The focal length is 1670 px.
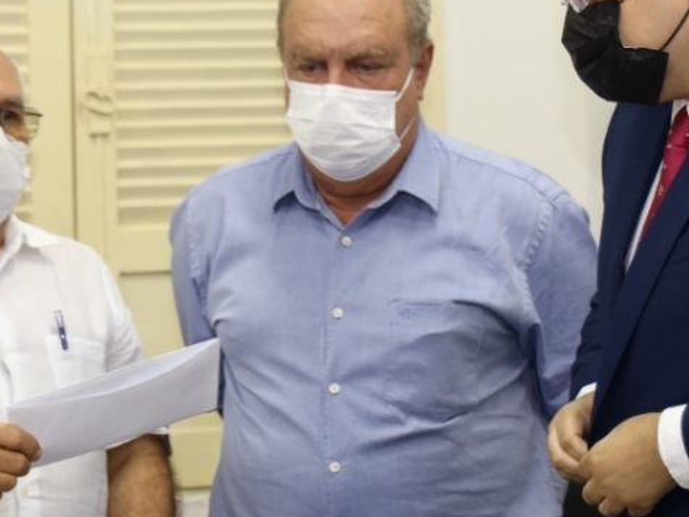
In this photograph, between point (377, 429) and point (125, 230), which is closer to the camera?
point (377, 429)

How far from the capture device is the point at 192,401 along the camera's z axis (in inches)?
86.7

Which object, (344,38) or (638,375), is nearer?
(638,375)

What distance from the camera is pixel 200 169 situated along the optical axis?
152 inches

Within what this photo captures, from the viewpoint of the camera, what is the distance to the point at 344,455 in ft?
8.14

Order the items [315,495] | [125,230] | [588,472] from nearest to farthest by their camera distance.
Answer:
[588,472]
[315,495]
[125,230]

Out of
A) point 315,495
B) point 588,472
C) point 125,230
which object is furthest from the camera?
point 125,230

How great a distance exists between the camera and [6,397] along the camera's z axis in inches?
101

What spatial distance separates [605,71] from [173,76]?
206 cm

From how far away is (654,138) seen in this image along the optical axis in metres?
2.03

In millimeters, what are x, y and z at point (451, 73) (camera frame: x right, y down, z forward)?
(253, -438, 3964)

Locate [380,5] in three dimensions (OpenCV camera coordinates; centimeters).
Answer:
(6, -39, 257)

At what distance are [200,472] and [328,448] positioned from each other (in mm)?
1421

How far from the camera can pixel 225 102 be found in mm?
3881

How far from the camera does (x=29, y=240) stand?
2.73 metres

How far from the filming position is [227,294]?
2.62 metres

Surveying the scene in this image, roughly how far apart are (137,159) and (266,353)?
1352 mm

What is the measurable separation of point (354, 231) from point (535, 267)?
0.94ft

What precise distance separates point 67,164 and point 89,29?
1.03 feet

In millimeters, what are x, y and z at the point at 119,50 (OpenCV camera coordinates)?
(-516, -478, 3811)

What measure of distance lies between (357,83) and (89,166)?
135 centimetres

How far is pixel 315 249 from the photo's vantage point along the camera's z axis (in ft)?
8.50

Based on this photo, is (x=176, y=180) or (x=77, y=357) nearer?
(x=77, y=357)
